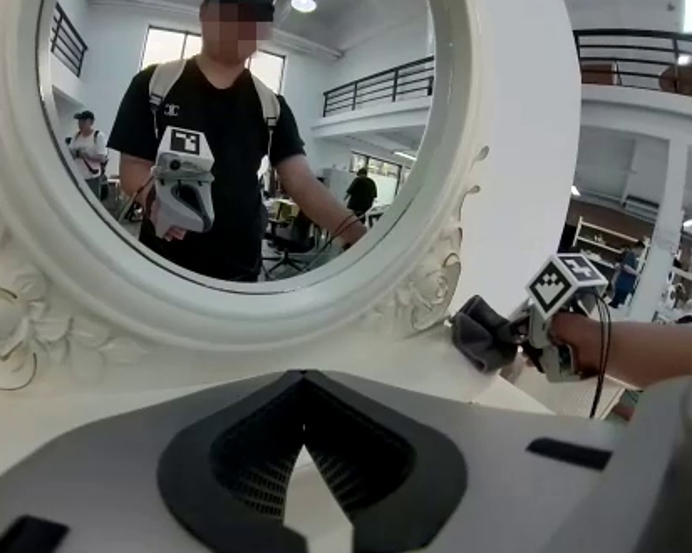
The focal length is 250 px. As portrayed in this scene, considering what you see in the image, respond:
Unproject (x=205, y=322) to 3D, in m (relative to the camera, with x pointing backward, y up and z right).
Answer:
(-0.187, -0.040, -0.114)

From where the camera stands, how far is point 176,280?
0.178 metres

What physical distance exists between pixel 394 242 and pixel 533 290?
8.86 inches

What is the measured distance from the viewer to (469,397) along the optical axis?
1.263 feet

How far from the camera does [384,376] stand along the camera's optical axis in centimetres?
34.8

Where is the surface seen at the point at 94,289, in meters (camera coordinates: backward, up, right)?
(-0.125, -0.013, -0.171)

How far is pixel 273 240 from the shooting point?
302.1 cm

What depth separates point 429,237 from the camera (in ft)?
1.069

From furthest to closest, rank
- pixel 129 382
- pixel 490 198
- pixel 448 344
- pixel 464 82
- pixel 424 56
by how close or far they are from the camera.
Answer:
pixel 424 56
pixel 448 344
pixel 490 198
pixel 464 82
pixel 129 382

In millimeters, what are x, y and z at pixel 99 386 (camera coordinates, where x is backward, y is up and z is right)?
(-158, -108, -217)

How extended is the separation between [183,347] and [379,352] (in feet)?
0.865

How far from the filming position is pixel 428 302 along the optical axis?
39.6cm

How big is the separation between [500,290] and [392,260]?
431mm

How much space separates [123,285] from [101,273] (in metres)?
0.018

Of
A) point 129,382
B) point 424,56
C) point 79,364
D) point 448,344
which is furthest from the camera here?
point 424,56

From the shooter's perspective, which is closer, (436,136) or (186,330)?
(186,330)

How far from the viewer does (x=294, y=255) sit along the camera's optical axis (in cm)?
312.6

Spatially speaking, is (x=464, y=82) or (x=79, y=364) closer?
(x=79, y=364)

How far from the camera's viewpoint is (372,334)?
13.88 inches

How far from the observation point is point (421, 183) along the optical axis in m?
0.326

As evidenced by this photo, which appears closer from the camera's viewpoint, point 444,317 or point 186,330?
point 186,330

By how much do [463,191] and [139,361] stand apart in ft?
1.419

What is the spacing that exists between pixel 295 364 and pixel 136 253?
203 millimetres
